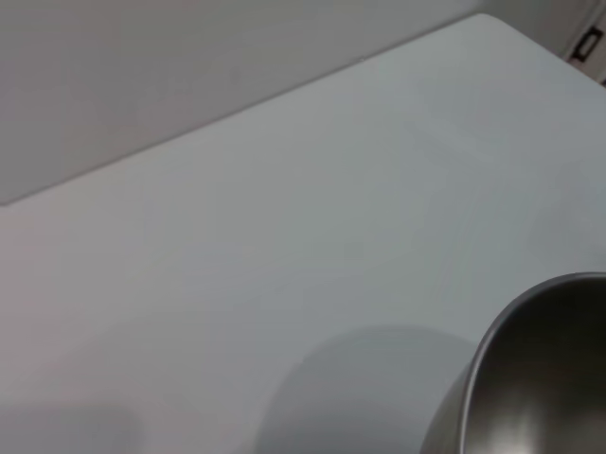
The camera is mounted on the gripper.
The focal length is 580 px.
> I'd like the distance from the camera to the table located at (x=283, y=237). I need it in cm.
40.3 centimetres.
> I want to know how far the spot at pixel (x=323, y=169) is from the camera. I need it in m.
0.462 metres.
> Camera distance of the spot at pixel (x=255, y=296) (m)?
0.365 metres.
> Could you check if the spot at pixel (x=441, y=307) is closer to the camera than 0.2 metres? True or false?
False.
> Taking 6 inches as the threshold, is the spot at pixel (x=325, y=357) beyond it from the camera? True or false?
True.
